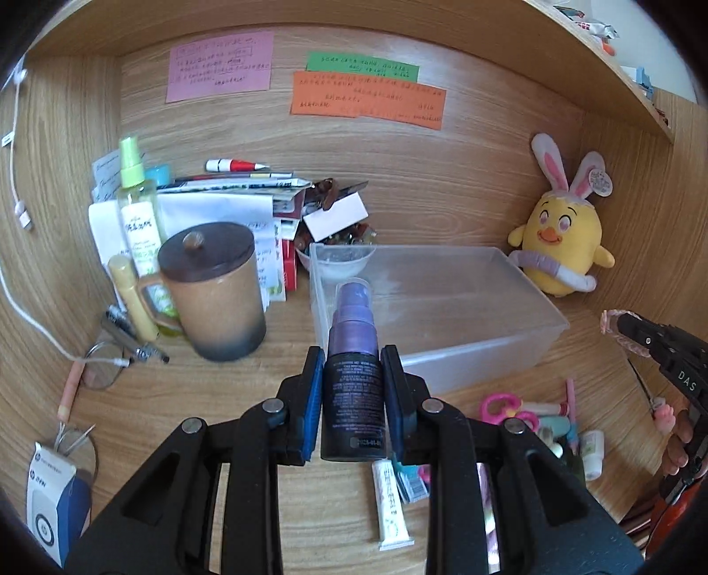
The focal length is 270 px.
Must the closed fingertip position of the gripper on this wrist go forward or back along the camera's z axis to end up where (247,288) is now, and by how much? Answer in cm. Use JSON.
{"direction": "forward", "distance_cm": 8.8}

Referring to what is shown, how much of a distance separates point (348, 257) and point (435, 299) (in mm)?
137

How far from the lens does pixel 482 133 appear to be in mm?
341

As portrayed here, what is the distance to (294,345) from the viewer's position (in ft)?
0.911

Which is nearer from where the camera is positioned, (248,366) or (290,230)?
(248,366)

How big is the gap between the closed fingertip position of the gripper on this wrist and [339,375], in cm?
3.2

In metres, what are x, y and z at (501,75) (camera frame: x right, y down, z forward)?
(0.228, -0.326, 0.278)

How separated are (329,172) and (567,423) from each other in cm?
42.8

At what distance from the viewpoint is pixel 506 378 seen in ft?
0.842

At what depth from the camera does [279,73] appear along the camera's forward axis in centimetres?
25.6

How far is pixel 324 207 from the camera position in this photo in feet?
0.939

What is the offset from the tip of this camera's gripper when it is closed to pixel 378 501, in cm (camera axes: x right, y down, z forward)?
(1.7, 12.0, 1.9)

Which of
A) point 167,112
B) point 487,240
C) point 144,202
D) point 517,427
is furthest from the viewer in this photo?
point 487,240

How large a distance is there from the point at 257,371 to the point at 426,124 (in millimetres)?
378

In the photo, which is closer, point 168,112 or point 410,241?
point 168,112

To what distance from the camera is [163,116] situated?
0.811ft

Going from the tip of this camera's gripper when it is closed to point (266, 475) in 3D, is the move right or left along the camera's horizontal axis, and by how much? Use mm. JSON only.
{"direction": "left", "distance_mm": 20}

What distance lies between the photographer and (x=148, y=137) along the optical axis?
0.258m

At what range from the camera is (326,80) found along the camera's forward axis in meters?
0.273

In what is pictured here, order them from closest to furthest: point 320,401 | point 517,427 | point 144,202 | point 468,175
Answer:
point 517,427 → point 320,401 → point 144,202 → point 468,175

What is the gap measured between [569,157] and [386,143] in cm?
38.5

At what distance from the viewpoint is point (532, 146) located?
0.350 m

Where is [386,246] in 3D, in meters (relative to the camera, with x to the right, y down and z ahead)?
(0.037, -0.046, 0.309)

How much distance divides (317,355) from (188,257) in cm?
15.1

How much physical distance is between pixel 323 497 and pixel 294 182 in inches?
11.22

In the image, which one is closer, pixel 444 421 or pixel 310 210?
pixel 444 421

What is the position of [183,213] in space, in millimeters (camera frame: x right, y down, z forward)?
(-162, -69, 215)
